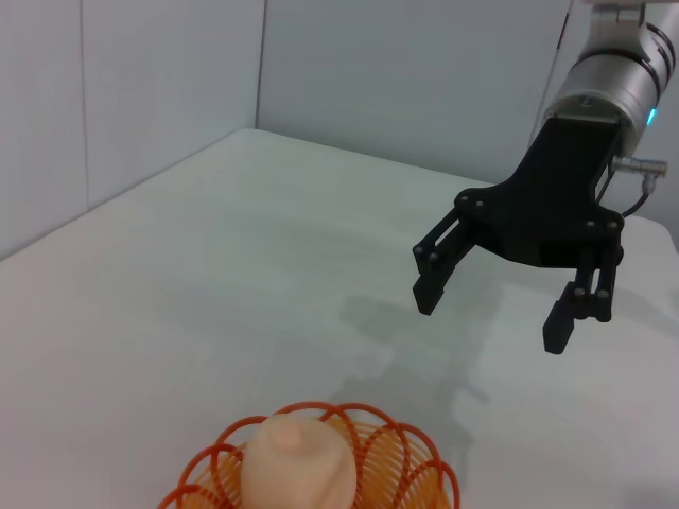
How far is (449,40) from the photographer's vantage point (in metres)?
0.867

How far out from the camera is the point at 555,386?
498 mm

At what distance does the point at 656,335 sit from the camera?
0.595 meters

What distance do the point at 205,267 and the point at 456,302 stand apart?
0.229m

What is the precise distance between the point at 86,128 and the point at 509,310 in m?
0.419

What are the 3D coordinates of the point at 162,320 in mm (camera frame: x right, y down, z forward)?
(-129, 49, 495)

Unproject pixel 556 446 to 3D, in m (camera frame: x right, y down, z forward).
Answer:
(0.150, 0.128, 0.437)

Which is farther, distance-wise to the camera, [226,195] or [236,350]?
[226,195]

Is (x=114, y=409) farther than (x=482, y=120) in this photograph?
No

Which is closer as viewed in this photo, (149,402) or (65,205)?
(149,402)

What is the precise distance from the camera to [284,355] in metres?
0.479

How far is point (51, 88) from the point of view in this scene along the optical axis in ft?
1.750

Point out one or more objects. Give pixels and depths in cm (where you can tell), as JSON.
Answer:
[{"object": "basket", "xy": [408, 471], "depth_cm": 34.1}, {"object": "pastry", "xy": [299, 462]}]

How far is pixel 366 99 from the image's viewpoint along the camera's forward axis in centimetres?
93.0

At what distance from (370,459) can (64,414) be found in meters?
0.189

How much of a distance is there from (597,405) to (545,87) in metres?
0.507

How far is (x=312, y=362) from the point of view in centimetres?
47.6

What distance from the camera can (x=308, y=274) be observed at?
1.948ft
